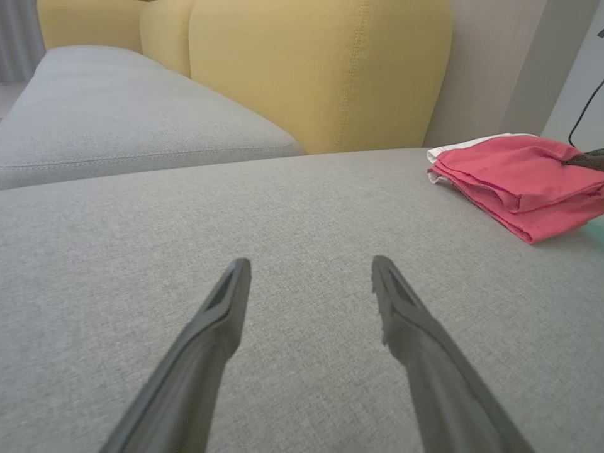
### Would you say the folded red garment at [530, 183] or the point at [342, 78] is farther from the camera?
the point at [342, 78]

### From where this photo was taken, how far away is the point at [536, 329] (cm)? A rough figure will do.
~20 cm

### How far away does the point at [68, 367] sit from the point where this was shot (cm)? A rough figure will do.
~14 cm

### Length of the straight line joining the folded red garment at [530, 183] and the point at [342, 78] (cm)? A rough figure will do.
~43 cm

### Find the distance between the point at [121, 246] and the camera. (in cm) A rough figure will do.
~21 cm

